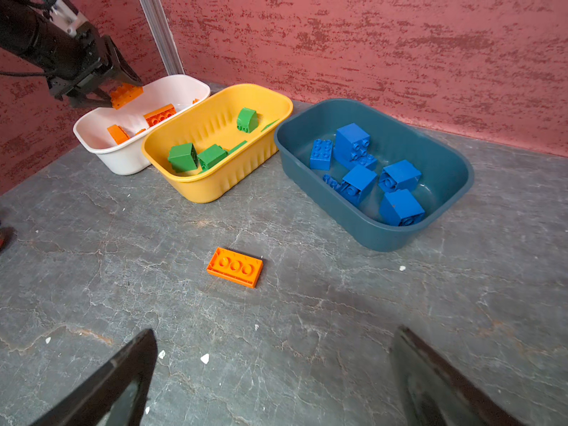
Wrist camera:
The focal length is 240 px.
If a printer prints this photo starting from its top edge, which of the orange lego @ <240, 268> or the blue brick @ <320, 156> gets printed first?
=> the blue brick
If an outpainting tool extended the scene outward past the green lego @ <247, 120>, away from the blue lego @ <400, 209>, which border would grow, right or left?
=> left
If a pointer moved straight across the picture from right to left, would it pass the orange lego @ <240, 268> before the blue lego @ <400, 209>?
=> no
If a loop walks image rows from top to bottom, which of the green lego @ <247, 120> or the orange lego @ <240, 268> does it hit first?
=> the green lego
